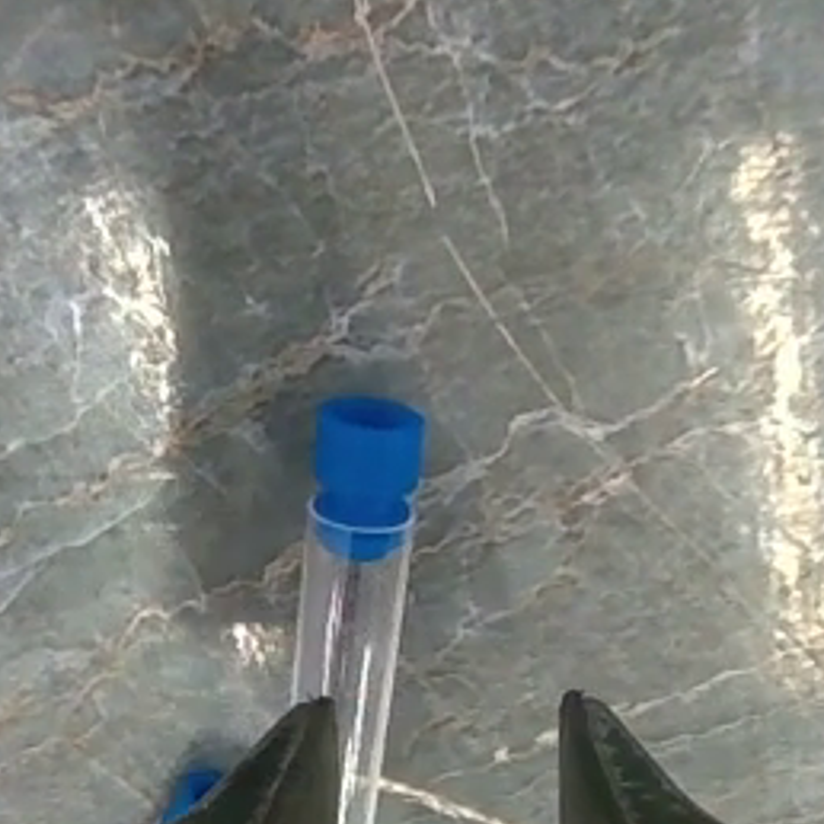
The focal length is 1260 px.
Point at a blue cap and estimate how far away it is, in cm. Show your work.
Position in the image: (368, 439)
Opposite edges: (368, 397), (368, 560)
Size in the image = 560 - 397 = 163 px
Actual size ≈ 1.9 cm
Depth = focal length × actual size / size in the image = 1260 × 1.9 / 163 = 14.7 cm
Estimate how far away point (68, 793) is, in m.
0.171
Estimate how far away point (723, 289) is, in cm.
14.9
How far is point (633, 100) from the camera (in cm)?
13.9
